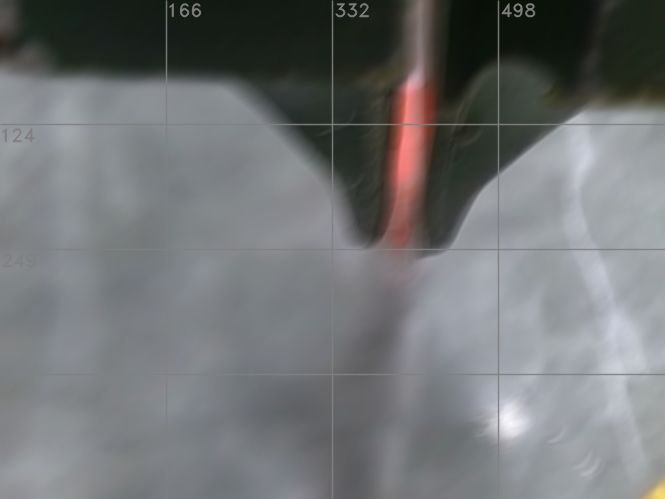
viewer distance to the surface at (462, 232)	7.2 in.
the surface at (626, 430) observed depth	5.6 in.
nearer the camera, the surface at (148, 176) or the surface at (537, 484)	The surface at (537, 484).
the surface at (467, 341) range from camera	6.3 in.
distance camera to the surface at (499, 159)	3.9 in.
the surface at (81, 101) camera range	9.1 in.
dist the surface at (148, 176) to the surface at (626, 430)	5.5 in.
